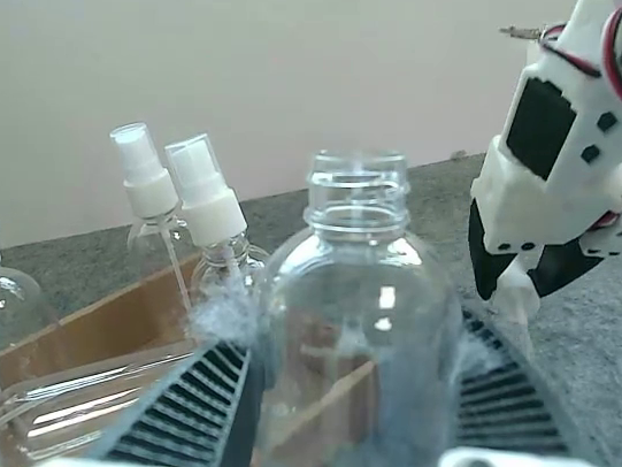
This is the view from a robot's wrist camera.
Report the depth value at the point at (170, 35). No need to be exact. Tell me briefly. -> The range from the camera to the point at (170, 35) is 40 cm.
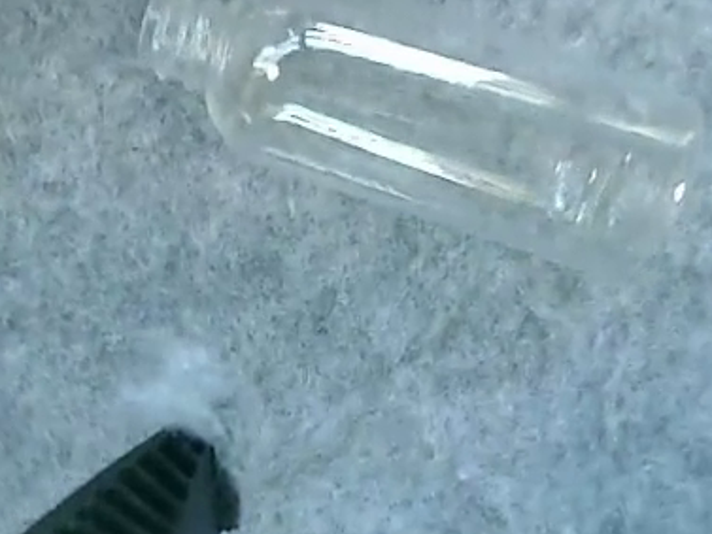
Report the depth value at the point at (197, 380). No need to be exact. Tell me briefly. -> The range from the camera to the point at (197, 380) is 20 cm.
